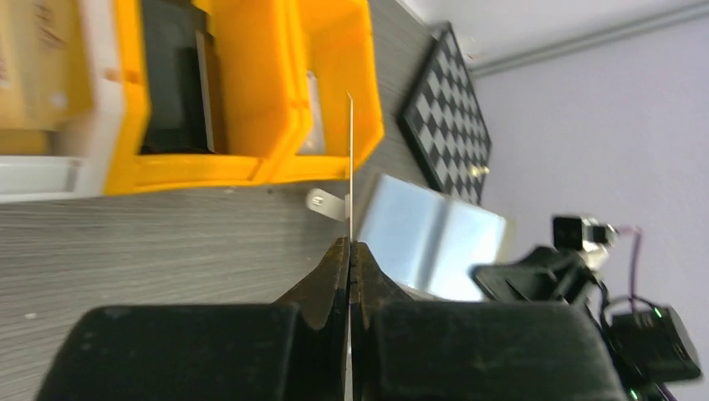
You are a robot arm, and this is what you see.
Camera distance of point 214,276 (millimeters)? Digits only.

294

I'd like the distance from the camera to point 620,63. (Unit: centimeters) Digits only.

72.2

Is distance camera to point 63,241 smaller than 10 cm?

no

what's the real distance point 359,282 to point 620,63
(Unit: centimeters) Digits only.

87.9

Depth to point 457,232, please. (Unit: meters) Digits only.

0.349

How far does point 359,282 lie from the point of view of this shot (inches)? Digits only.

3.7

